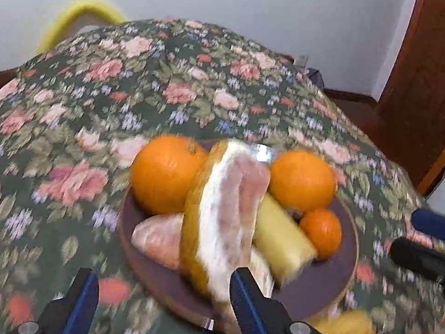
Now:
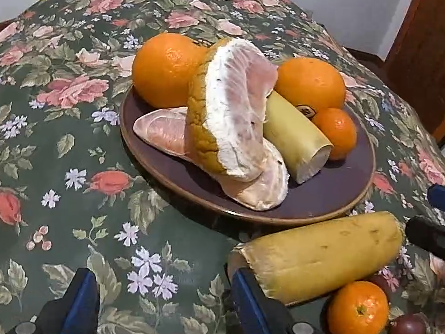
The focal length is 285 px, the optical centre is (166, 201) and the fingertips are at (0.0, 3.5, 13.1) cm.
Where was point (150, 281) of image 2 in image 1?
out of view
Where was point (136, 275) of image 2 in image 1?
out of view
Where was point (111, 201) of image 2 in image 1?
[114, 310]
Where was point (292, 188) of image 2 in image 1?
[276, 294]
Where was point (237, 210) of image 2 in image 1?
[223, 325]
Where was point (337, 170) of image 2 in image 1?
[320, 269]
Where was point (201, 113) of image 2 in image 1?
[195, 242]
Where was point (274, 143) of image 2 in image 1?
[261, 251]
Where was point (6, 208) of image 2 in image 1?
[20, 311]
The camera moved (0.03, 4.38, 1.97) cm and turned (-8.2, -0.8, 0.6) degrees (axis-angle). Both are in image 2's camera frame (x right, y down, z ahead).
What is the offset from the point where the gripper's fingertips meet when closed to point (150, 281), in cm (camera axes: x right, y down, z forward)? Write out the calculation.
Match in image 1: out of view, so can't triangulate
Estimated depth ≈ 13.4 cm
Right of the camera = (x - centre x) × depth / focal length = (150 - 166) × 13.4 / 285 = -0.8 cm
Down from the camera = (y - centre y) × depth / focal length = (281 - 201) × 13.4 / 285 = 3.8 cm
From the fingertips = (right, down, depth) - fingertips = (-0.8, 3.8, 13.4) - (0.0, 3.5, 13.1) = (-0.8, 0.3, 0.3) cm
If I closed now, would that point be between the fingertips? yes
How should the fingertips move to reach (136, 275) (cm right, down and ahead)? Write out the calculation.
Match in image 1: out of view, so can't triangulate
Estimated depth ≈ 13.5 cm
Right of the camera = (x - centre x) × depth / focal length = (136 - 166) × 13.5 / 285 = -1.4 cm
Down from the camera = (y - centre y) × depth / focal length = (275 - 201) × 13.5 / 285 = 3.5 cm
From the fingertips = (right, down, depth) - fingertips = (-1.4, 3.5, 13.5) - (0.0, 3.5, 13.1) = (-1.4, 0.0, 0.4) cm
If I closed now, would that point be between the fingertips? yes
